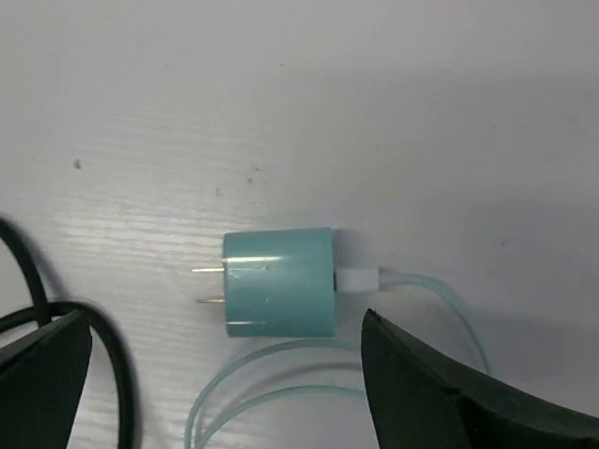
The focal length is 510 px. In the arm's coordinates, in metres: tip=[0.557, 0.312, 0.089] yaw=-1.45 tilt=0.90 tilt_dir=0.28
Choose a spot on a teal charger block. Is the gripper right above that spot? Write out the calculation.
Teal charger block: pixel (279, 271)
Spot straight below the gripper: (250, 311)
Offset right in the picture ≈ 0.012 m
Offset up in the picture ≈ 0.016 m
Picture right, in the arm's axes = (cos(yaw), sin(yaw)) = (cos(-1.45), sin(-1.45)) = (0.121, -0.993)
Picture up, in the arm's axes = (-sin(yaw), cos(yaw)) = (0.993, 0.121)
Move = offset right · picture right + offset up · picture up = 0.012 · (0.121, -0.993) + 0.016 · (0.993, 0.121) = (0.017, -0.010) m
Target = tip + move = (0.557, 0.312) + (0.017, -0.010) = (0.574, 0.302) m
Distance to move = √(0.017² + (-0.010)²) = 0.01972 m
Lined up (within 0.02 m)? 0.01972 < 0.02, so yes
